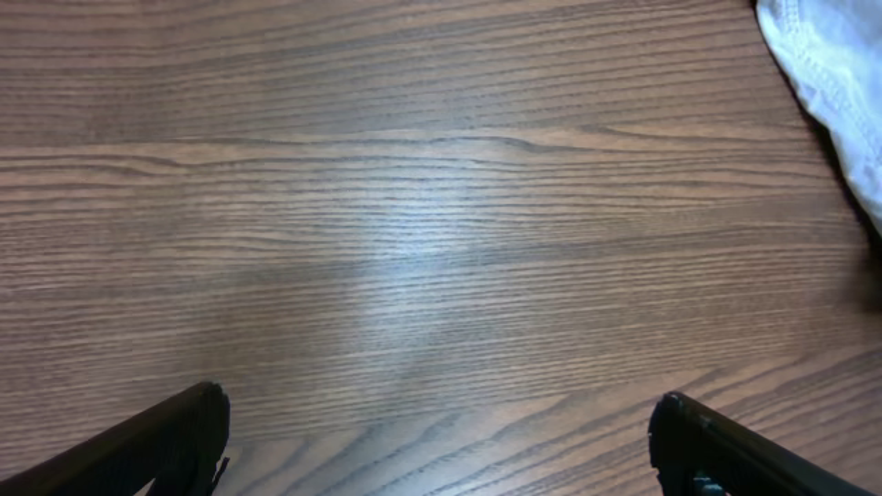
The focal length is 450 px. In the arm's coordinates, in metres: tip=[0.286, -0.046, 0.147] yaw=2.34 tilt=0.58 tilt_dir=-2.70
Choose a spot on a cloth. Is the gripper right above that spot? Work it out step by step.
Cloth: at (822, 33)
Spot straight below the gripper: (382, 333)
Offset right in the picture ≈ 0.320 m
Offset up in the picture ≈ 0.215 m
Picture right, in the arm's axes = (cos(yaw), sin(yaw)) = (cos(2.34), sin(2.34)) = (-0.696, 0.718)
Picture up, in the arm's axes = (-sin(yaw), cos(yaw)) = (-0.718, -0.696)
Move = offset right × picture right + offset up × picture up = 0.320 × (-0.696, 0.718) + 0.215 × (-0.718, -0.696) = (-0.377, 0.080) m
New position = tip + move = (0.286, -0.046) + (-0.377, 0.080) = (-0.091, 0.034) m
Length of the move = √((-0.377)² + 0.080²) = 0.385 m
Lined up (within 0.02 m)? 0.385 ≥ 0.02, so no
